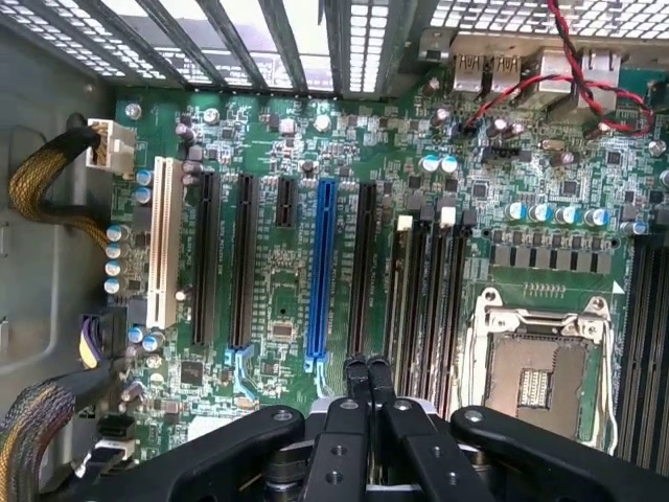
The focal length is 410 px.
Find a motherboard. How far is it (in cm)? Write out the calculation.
Pixel: (291, 235)
Endpoints: (106, 268), (632, 258)
Size in pixels = sqrt((632 - 106)^2 + (268 - 258)^2) = 526 px
True size: about 27.1 cm
Depth = focal length * true size / size in pixels = 410 * 27.1 / 526 = 21.1 cm
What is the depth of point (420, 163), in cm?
21.0
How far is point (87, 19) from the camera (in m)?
0.144
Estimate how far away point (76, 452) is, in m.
0.219
